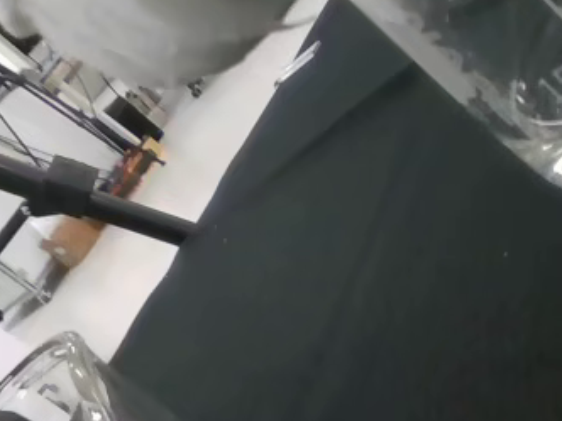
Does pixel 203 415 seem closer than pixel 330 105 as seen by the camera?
Yes

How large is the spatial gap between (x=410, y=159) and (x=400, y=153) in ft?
0.056

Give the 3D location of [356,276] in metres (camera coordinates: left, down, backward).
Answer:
(-0.029, 0.025, -0.392)

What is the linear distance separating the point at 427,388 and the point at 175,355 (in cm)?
23.1

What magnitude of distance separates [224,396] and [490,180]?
0.140m

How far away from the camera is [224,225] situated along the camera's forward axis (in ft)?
1.980

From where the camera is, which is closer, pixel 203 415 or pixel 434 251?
pixel 434 251

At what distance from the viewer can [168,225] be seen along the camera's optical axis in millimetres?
684

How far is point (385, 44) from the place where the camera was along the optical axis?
0.608 metres

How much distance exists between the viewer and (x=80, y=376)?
191mm

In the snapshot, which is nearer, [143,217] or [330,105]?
[330,105]

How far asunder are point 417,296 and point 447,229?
3.1cm

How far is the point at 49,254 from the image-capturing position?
4.013m

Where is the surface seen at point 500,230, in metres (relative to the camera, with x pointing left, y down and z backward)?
(-0.069, 0.006, -0.324)

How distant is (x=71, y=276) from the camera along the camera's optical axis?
3.959 metres

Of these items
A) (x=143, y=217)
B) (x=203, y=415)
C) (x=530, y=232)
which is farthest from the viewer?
(x=143, y=217)

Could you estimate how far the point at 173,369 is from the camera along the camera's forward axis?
0.487 metres

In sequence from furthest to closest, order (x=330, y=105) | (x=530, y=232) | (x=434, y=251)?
(x=330, y=105), (x=434, y=251), (x=530, y=232)

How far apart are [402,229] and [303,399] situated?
7.9cm

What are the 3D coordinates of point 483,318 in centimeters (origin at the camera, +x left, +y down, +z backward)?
(-5.8, 3.1, -29.4)

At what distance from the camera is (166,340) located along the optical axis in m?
0.531

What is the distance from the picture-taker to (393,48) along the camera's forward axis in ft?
1.917

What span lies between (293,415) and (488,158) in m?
0.116
